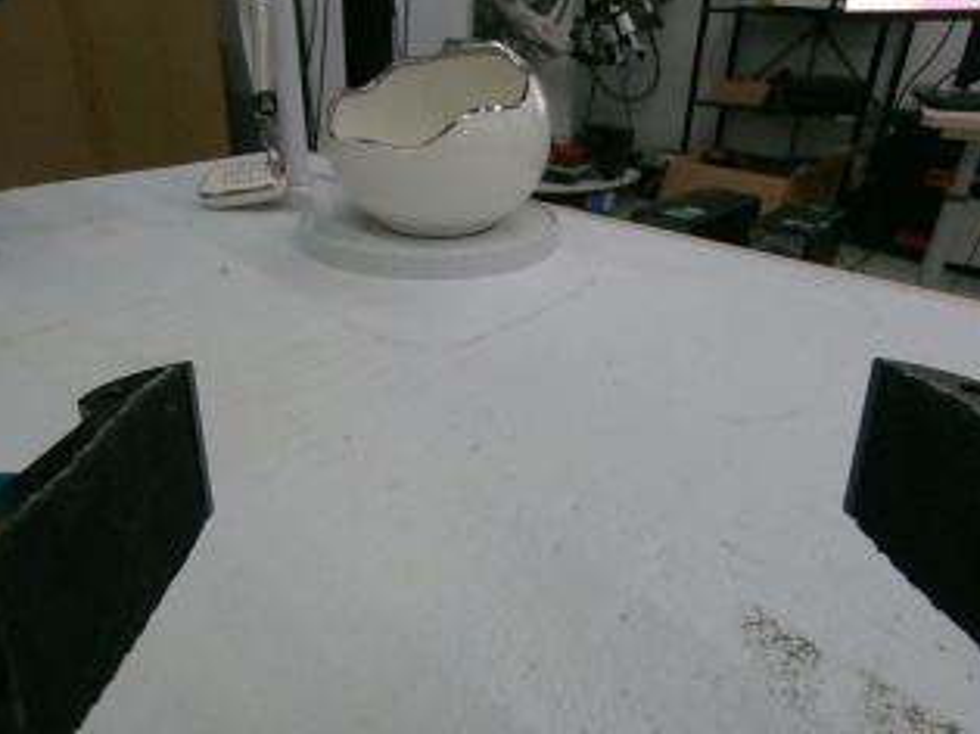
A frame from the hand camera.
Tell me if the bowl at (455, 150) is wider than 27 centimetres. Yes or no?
no

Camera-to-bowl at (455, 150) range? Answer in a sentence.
From the viewpoint of this photo, the bowl at (455, 150) is 35.2 centimetres away.

